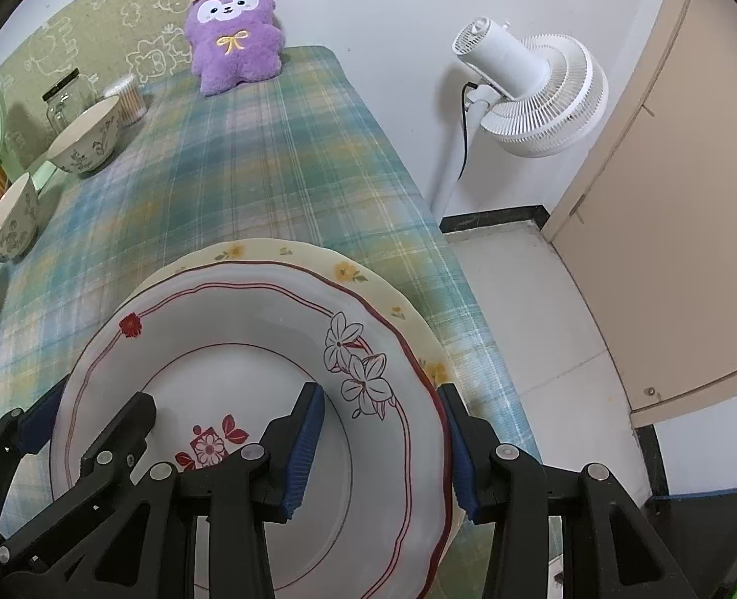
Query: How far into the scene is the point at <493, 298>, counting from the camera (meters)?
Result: 1.032m.
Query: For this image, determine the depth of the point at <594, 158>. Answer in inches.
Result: 30.5in.
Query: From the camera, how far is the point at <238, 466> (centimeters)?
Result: 6.7cm.
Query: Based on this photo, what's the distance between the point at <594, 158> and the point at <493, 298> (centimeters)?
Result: 62.4cm.
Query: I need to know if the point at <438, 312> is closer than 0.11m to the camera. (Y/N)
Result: N.
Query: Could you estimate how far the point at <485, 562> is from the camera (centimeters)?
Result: 12.1cm.
